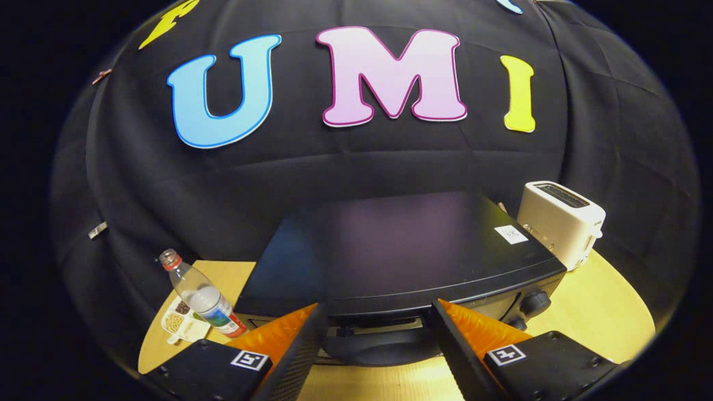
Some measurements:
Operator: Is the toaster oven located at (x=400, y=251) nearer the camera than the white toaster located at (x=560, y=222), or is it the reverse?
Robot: The toaster oven is in front.
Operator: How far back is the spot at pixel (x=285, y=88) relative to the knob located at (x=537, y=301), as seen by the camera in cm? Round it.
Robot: The spot at pixel (x=285, y=88) is farther by 32 cm.
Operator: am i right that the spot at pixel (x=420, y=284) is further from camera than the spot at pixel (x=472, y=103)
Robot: Nope.
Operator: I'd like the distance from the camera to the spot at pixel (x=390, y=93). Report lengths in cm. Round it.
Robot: 48 cm.
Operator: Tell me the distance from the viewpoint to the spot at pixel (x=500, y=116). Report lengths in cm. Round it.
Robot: It's 53 cm away.
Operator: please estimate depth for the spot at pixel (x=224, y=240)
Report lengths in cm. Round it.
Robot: It's roughly 61 cm from the lens.
